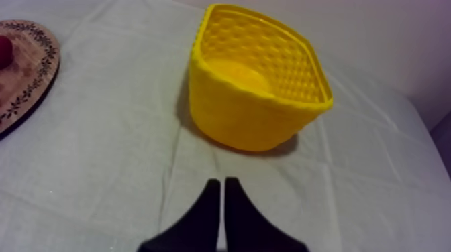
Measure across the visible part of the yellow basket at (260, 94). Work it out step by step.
Actual size ≈ 15.3 cm
Edge pixels: (190, 60), (326, 109)
Apparent size = √((326 - 190)² + (109 - 60)²) = 145 px
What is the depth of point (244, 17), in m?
0.389
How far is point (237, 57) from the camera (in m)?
0.436
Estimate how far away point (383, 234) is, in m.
0.319
